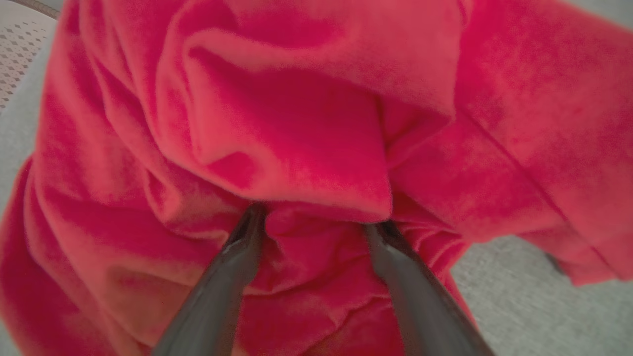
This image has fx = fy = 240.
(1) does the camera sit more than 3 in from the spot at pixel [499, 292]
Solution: yes
